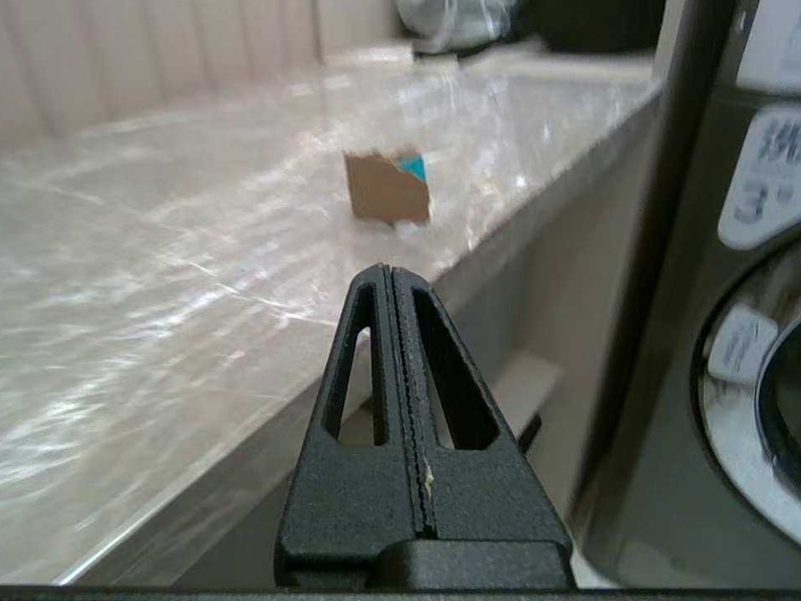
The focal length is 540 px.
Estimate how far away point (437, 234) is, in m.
0.329
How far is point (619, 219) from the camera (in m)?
0.658
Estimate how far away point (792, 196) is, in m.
0.538
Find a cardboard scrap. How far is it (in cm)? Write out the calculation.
Position in the image: (388, 180)
Endpoints: (385, 156), (390, 223)
Apparent span = sqrt((390 - 385)^2 + (223 - 156)^2) = 67 px
Real span: about 4.2 cm
Distance from the camera = focal length * real span / apparent span = 540 * 4.2 / 67 = 33.9 cm
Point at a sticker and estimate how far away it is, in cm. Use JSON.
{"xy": [748, 330], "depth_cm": 63.0}
